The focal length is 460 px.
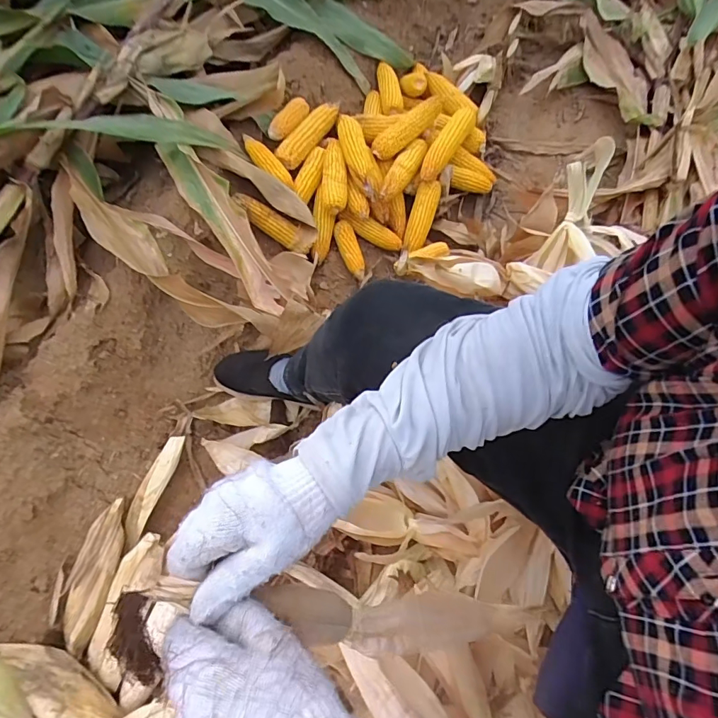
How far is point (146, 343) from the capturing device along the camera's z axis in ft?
2.78

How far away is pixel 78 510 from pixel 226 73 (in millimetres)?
945

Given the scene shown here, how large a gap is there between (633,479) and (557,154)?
1150 mm

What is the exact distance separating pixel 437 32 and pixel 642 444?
1360mm

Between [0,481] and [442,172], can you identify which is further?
[442,172]

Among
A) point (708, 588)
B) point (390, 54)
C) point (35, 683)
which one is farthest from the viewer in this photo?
point (390, 54)

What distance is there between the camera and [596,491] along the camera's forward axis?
374mm

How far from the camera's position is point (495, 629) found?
514 millimetres

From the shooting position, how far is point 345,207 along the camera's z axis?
1.04m

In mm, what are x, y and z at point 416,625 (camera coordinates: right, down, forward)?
(58, 272, 465)

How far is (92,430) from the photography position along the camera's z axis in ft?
2.59

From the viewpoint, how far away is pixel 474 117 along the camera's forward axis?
1.10 m

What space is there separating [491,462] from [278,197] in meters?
0.74

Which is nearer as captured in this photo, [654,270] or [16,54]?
[654,270]

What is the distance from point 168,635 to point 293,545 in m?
0.09

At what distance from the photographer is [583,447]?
0.42 m

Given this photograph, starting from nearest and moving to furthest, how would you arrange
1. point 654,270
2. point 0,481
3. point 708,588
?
point 708,588 → point 654,270 → point 0,481

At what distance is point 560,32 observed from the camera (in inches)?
50.66

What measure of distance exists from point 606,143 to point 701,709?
0.69m

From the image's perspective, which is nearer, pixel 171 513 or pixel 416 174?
pixel 171 513

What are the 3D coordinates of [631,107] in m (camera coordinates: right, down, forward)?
(0.705, -0.650, 1.178)

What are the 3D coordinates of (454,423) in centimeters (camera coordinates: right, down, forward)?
(7.5, 5.1, 35.7)

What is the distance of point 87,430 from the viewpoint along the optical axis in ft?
2.58
